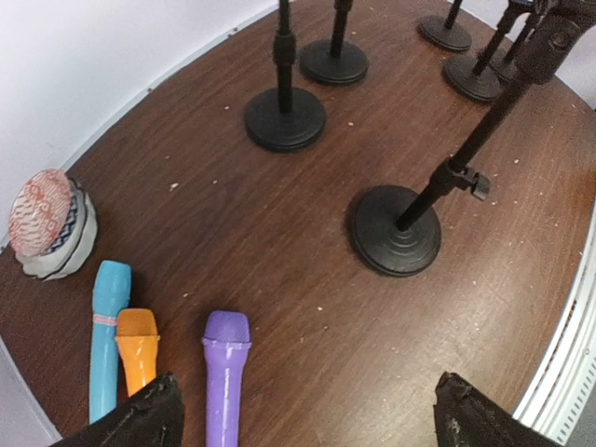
Quick check: how far is the point at <532, 390> from the purple microphone at <223, 372>?
[a] 15.1 in
[b] 8.4 in
[c] 27.2 in
[d] 48.9 in
Answer:
a
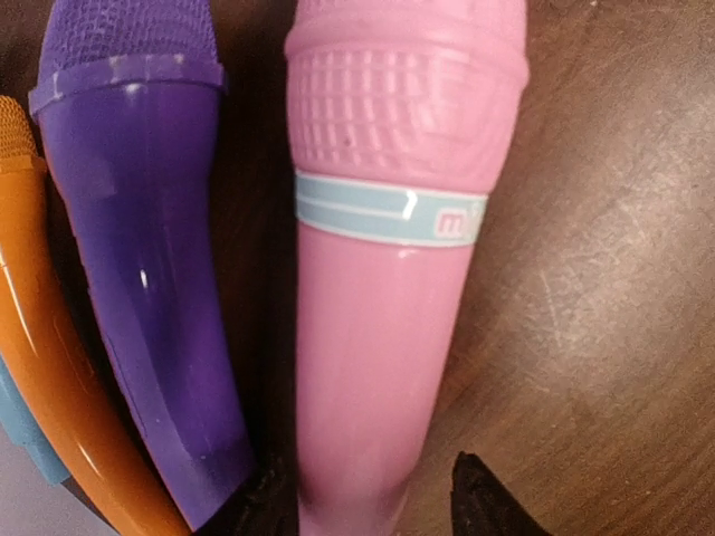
Quick check: how far is the pink microphone at <391, 335> from the point at <156, 519>?
[a] 1.2 in
[b] 5.8 in
[c] 2.7 in
Answer:
b
